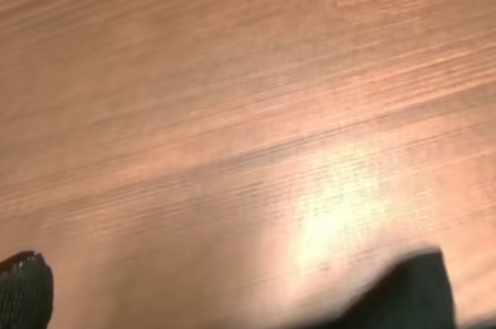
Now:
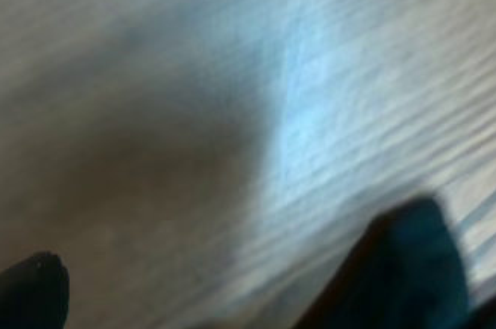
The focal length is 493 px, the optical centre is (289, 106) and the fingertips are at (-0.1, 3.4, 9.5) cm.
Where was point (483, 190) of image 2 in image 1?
[471, 267]
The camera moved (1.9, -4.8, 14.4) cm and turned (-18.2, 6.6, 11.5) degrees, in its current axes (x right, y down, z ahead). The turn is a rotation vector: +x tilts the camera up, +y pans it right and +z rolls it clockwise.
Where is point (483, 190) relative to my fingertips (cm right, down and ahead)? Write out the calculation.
Same point in image 1: (471, 267)
Lens distortion: small
Corrected for the turn = (471, 267) rotated by (18.2, -6.6, -11.5) degrees = (414, 73)
Parallax in y = 73 − 190 = -117 px
Pixels from centre = 73 − 106 = -33 px
Depth = (focal length × move down − pixels from centre × move ahead) ÷ parallax = (493 × (-4.8) − (-33) × 14.4) ÷ (-117) = (-2366.4 − (-475.2)) ÷ (-117) = -1891.2 ÷ (-117) = 16.2 cm
Right of the camera = (x − centre x) × depth ÷ focal length = (483 − 289) × 16.2 ÷ 493 = 6.4 cm
Down from the camera = (y − centre y) × depth ÷ focal length = (190 − 106) × 16.2 ÷ 493 = 2.8 cm
Offset = (right, down, depth) − fingertips = (6.4, 2.8, 16.2) − (-0.1, 3.4, 9.5) = (6.5, -0.6, 6.7) cm
Between the fingers? no
